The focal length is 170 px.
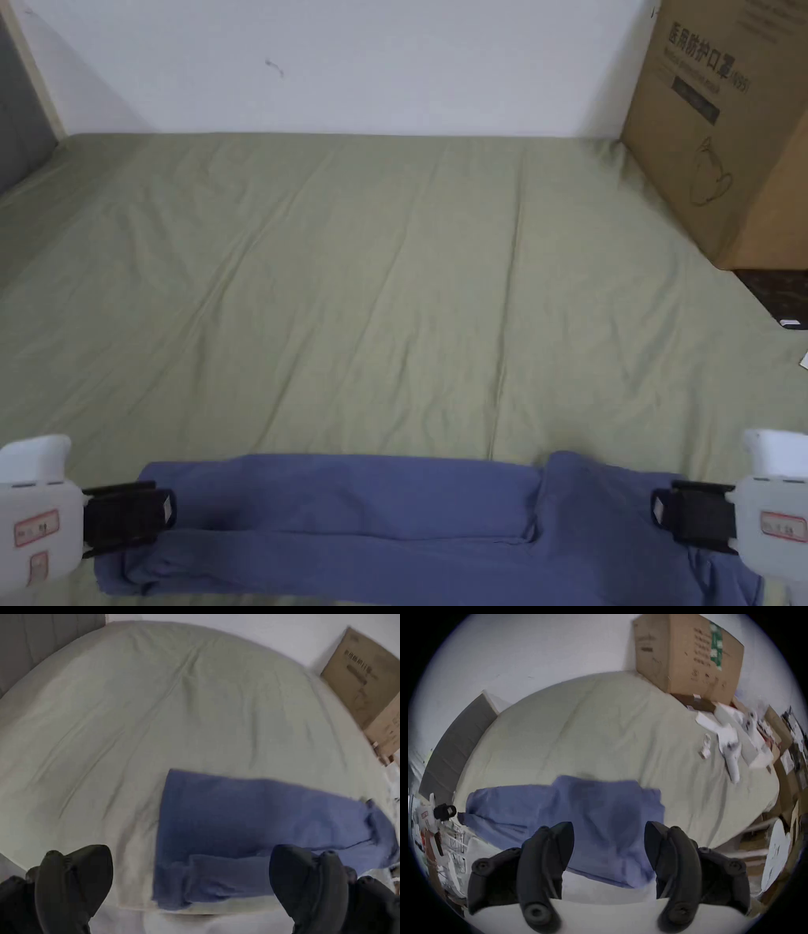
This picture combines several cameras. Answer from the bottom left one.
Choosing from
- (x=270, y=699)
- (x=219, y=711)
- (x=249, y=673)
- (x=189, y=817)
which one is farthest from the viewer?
(x=249, y=673)

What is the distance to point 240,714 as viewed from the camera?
30.7 centimetres

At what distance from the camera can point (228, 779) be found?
22.8cm

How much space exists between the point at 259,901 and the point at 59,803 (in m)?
0.284

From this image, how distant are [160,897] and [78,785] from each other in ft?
0.548

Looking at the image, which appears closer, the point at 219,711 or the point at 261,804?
the point at 261,804

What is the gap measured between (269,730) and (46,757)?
1.304 ft

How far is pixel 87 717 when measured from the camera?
226 millimetres

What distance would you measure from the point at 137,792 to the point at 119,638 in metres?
0.627

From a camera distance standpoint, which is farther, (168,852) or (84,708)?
(84,708)

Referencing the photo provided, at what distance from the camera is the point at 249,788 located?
22.6 centimetres

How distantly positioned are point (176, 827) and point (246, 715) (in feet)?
0.818

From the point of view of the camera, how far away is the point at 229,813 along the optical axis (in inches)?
7.94

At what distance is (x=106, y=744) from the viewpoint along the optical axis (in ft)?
0.692

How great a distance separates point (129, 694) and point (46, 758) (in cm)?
19.0

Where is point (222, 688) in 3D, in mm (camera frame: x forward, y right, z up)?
(342, 52, 194)

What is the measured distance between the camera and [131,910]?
12.8 centimetres

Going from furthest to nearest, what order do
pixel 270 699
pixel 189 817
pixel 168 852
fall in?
pixel 270 699, pixel 189 817, pixel 168 852

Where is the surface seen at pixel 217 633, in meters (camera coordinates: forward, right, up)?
(0.668, 0.105, 0.741)

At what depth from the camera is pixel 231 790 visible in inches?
8.64

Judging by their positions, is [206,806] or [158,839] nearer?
[158,839]

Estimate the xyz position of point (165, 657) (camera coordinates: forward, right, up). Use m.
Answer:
(0.375, -0.091, 0.320)

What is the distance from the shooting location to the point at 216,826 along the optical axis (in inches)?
7.52
